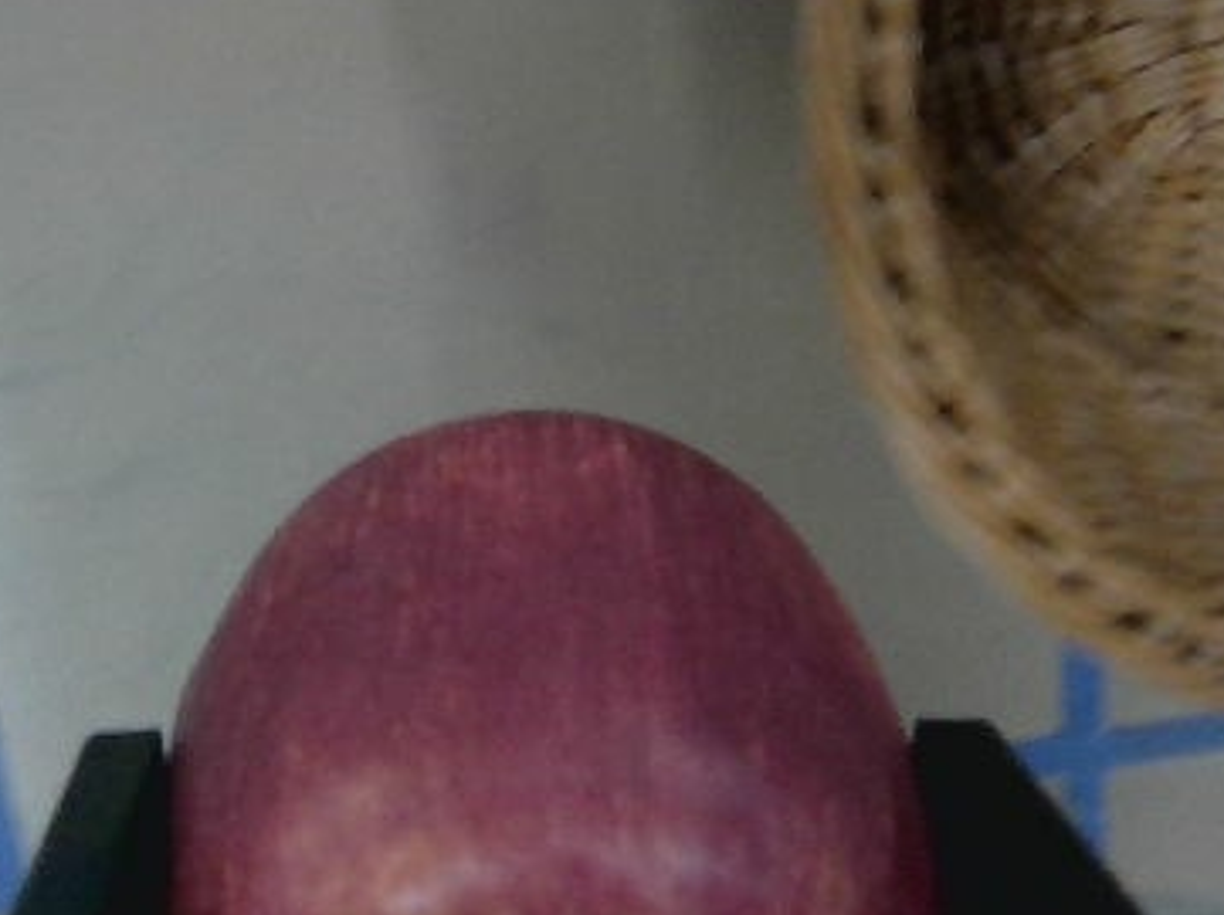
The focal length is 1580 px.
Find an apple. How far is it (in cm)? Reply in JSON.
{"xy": [540, 747], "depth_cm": 13.7}
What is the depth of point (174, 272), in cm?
30.8
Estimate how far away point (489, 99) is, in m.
0.304
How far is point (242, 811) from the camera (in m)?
0.138
